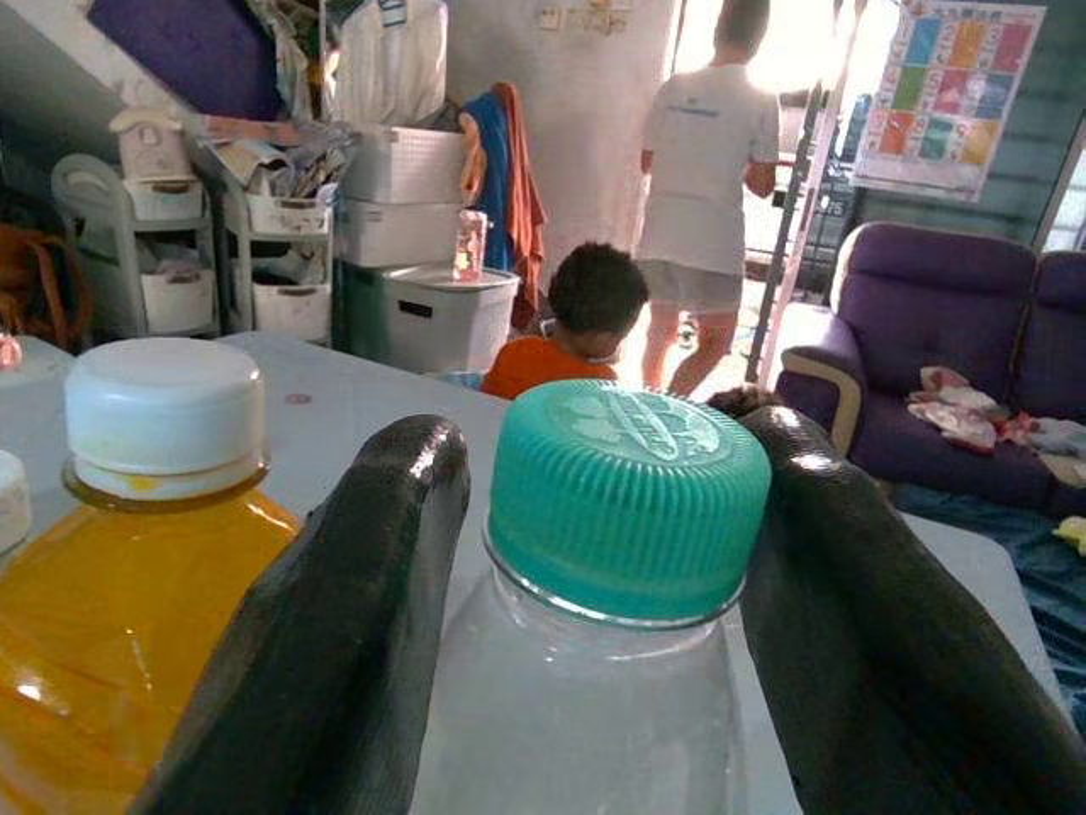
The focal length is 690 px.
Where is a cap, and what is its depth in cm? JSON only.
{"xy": [628, 493], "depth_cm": 6.9}
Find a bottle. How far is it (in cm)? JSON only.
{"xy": [582, 700], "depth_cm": 8.3}
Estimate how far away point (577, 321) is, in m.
1.174
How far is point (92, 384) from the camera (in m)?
0.108
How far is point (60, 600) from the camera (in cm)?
11.6
